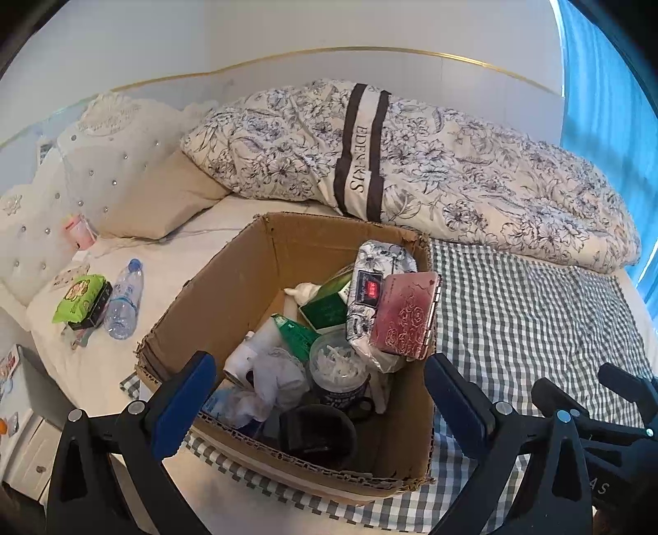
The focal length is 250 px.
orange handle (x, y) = not visible
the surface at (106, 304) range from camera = 15 inches
